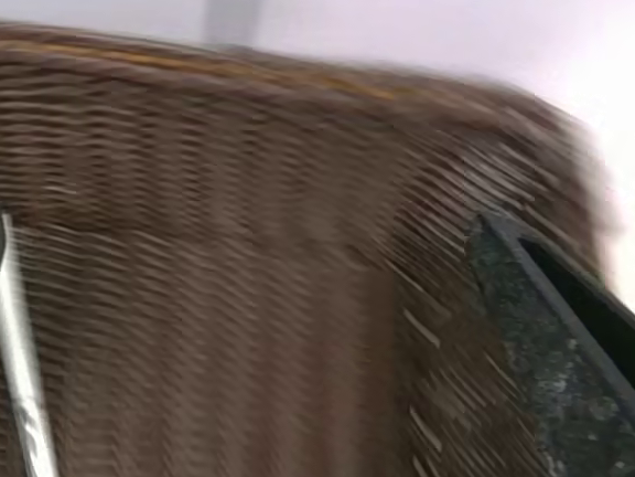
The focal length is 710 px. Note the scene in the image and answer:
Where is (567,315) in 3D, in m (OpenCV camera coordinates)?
(0.034, 0.011, 0.109)

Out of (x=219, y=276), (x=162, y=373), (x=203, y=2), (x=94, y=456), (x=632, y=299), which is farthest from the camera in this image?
(x=632, y=299)

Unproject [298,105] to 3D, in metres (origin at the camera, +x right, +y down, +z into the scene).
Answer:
(-0.008, -0.047, 0.254)

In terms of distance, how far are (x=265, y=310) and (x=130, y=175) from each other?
83mm

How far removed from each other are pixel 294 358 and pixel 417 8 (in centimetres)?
14.7

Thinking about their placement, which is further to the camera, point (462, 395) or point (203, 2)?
point (462, 395)

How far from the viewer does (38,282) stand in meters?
0.29

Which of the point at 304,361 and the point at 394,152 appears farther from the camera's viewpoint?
the point at 304,361

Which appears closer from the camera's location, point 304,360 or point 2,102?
point 2,102

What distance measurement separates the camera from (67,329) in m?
0.29

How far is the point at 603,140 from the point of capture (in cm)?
30.4

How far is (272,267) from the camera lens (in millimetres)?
320

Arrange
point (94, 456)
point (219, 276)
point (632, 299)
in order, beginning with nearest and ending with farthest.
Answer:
1. point (94, 456)
2. point (219, 276)
3. point (632, 299)

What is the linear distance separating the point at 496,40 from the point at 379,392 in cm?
14.5

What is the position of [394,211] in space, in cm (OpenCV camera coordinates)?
(3.1, -1.1, 31.5)

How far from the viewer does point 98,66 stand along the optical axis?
0.23 meters

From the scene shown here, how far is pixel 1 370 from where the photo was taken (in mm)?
273

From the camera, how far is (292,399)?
29.7 centimetres

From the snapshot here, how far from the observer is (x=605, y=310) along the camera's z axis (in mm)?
109

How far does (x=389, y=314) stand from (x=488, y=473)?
0.09 metres

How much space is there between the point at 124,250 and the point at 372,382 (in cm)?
12.1

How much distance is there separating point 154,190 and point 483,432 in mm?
156

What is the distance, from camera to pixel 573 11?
0.777 ft
